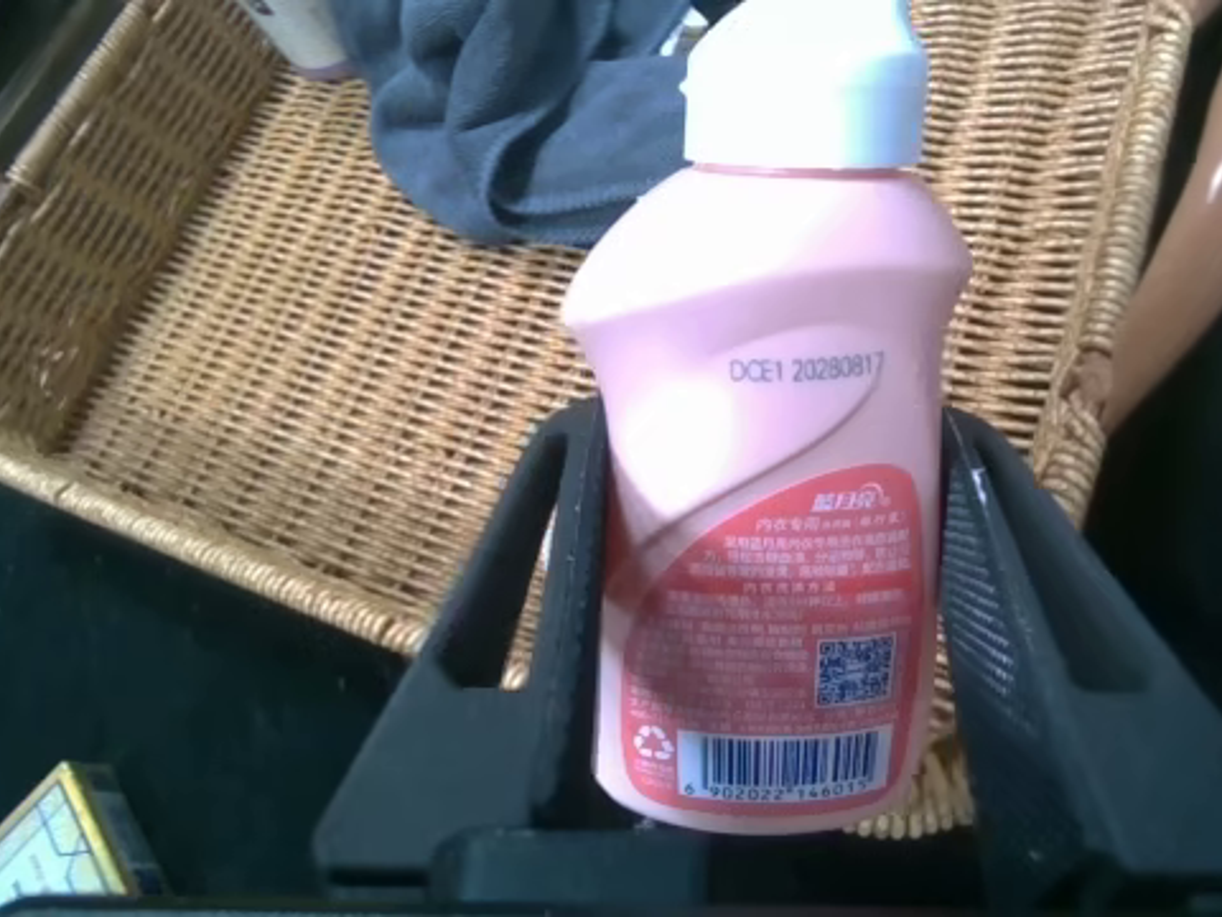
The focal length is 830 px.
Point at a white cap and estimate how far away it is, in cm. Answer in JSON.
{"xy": [805, 90], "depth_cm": 9.2}
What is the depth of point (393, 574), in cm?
27.5
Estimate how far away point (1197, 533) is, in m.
0.217
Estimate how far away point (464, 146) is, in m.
0.290
